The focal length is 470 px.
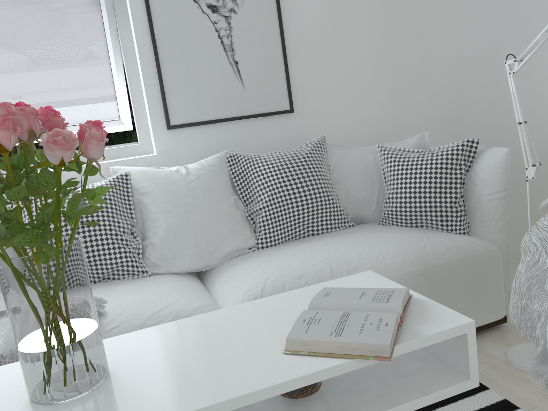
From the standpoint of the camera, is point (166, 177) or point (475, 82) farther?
point (475, 82)

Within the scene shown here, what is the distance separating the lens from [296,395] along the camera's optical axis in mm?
1102

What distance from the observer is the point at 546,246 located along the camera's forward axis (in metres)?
1.14

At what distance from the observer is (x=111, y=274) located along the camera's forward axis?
1.96 meters

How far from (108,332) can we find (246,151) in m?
1.39

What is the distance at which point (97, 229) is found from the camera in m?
1.94

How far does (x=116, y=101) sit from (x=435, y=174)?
1880 millimetres

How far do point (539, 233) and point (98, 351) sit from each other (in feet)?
3.46

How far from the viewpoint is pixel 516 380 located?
167 cm

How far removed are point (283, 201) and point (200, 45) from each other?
3.28ft

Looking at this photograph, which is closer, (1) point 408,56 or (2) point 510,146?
(2) point 510,146

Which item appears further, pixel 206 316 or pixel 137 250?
pixel 137 250

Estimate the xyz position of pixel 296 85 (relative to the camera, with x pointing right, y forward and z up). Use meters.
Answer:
(0.13, 2.71, 0.68)

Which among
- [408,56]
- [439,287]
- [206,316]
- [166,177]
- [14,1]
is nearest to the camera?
[206,316]

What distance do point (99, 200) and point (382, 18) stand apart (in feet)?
7.68

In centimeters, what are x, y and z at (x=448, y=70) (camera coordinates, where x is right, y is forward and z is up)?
(112, 303, 86)

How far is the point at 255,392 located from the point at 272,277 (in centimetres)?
87

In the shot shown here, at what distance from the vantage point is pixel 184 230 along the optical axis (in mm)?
2009

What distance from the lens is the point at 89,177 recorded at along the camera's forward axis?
241 cm

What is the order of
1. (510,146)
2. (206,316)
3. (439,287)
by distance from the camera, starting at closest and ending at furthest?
(206,316) < (439,287) < (510,146)

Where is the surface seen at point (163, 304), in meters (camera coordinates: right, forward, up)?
(-0.38, 1.64, -0.34)

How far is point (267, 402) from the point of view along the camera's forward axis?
109cm

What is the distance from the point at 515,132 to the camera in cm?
270
